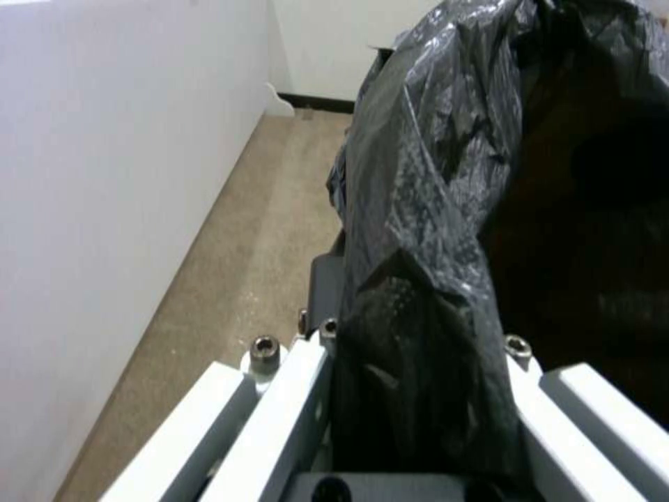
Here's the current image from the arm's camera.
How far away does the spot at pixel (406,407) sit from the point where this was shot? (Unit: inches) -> 3
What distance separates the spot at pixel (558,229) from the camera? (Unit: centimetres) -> 18
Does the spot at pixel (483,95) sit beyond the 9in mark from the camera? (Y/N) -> N.
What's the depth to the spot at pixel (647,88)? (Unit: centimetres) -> 15
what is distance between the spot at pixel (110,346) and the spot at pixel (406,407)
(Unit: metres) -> 0.57
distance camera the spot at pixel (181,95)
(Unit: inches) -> 28
